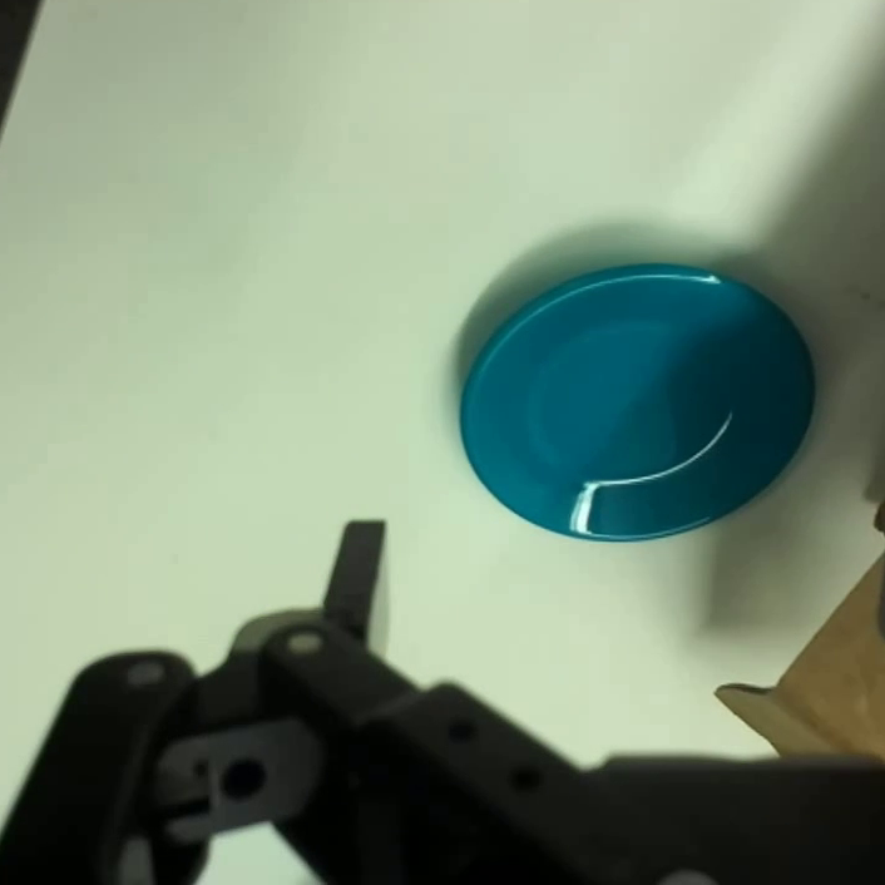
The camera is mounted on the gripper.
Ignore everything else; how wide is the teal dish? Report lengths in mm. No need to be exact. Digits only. 100
